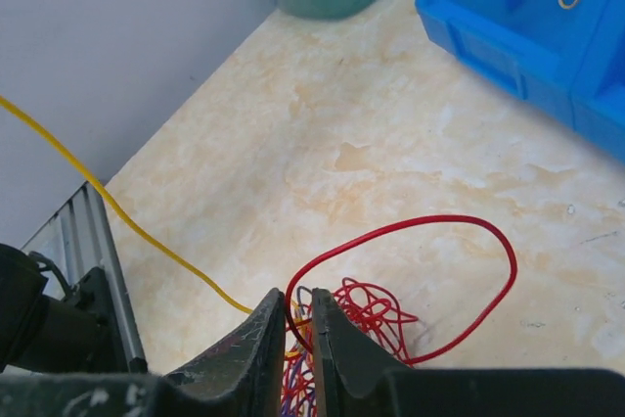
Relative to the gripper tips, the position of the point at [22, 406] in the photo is lower.
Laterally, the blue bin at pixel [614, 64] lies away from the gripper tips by 13.7 centimeters right.
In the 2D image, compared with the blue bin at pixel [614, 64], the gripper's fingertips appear lower.
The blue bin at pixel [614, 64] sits 18.4 centimeters from the camera.
